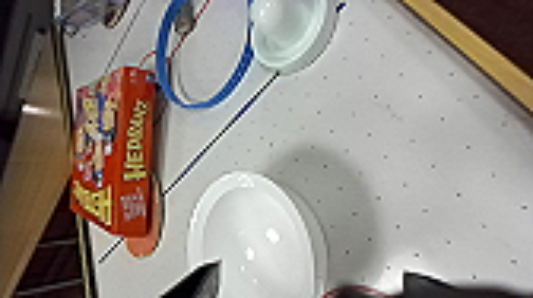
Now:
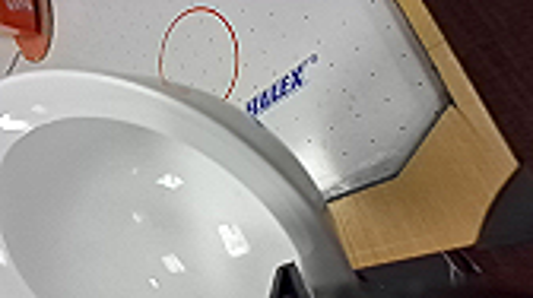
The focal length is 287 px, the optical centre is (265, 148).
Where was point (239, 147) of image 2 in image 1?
moved
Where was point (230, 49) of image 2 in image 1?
out of view
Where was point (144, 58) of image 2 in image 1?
out of view
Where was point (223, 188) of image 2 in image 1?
out of view
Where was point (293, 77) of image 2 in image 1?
out of view
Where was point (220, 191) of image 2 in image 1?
out of view
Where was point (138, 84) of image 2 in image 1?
moved
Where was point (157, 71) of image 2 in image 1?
out of view
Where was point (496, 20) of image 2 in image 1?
out of view
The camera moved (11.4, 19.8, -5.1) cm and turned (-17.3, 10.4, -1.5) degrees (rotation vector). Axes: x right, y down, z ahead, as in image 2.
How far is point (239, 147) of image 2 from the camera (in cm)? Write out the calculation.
Same point in image 1: it moved, so can't triangulate
Estimated depth ≈ 9.1 cm
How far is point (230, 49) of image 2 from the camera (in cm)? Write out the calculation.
Same point in image 1: out of view, so can't triangulate
Estimated depth ≈ 30.4 cm
